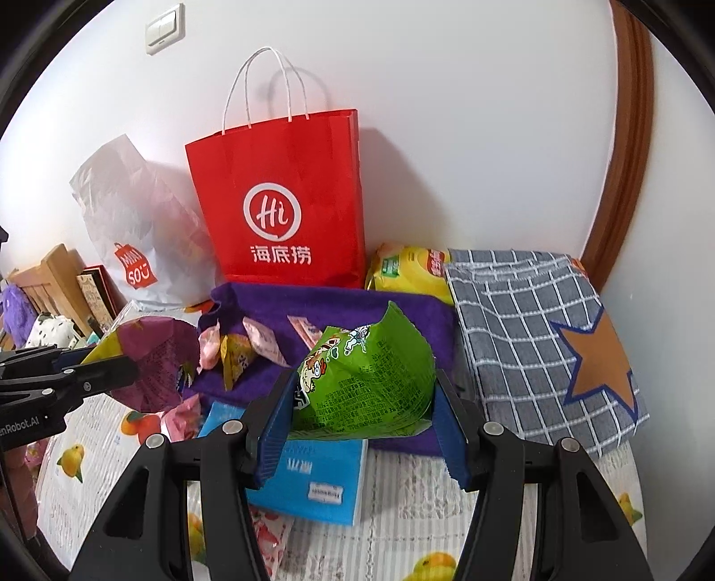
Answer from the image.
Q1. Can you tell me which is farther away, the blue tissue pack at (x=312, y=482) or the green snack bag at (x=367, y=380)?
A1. the blue tissue pack

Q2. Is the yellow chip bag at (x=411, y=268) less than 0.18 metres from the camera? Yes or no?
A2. no

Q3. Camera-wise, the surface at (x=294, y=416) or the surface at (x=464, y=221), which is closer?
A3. the surface at (x=294, y=416)

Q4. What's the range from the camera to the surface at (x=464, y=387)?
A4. around 0.298 metres

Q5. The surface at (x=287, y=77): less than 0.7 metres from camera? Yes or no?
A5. yes

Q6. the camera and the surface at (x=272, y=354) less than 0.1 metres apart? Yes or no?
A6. no

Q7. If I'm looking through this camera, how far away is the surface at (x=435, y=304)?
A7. around 0.368 metres

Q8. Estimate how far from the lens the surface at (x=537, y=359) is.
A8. around 0.296 metres

